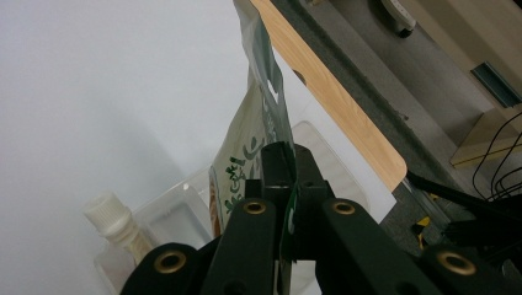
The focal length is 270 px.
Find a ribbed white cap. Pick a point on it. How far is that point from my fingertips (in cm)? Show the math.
Where the fingertips would meet: pixel (281, 162), depth: about 11.2 cm
Ribbed white cap: pixel (106, 212), depth: about 13.7 cm
Forward = object depth - fingertip depth = 13.7 - 11.2 = 2.5 cm
Right of the fingertips: about -8.8 cm
Down from the fingertips: about 2.7 cm
Distance = sqrt(forward^2 + right^2 + down^2) = sqrt(2.5^2 + (-8.8)^2 + 2.7^2) = 9.5 cm
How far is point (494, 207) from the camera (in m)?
1.008
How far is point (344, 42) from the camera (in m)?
1.451
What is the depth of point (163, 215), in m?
0.296
